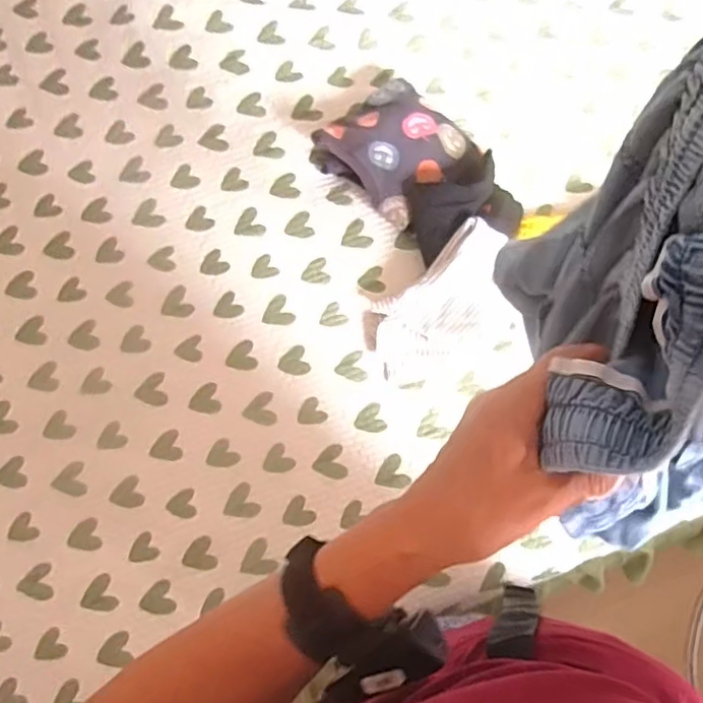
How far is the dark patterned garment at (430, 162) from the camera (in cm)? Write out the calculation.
Opposite edges: (364, 100), (513, 238)
Actual size: about 32.3 cm
Size in the image = sqrt((513 - 364)^2 + (238 - 100)^2) = 203 px
Focal length: about 630 px
Distance = focal length * actual size / size in the image = 630 * 32.3 / 203 = 100.2 cm
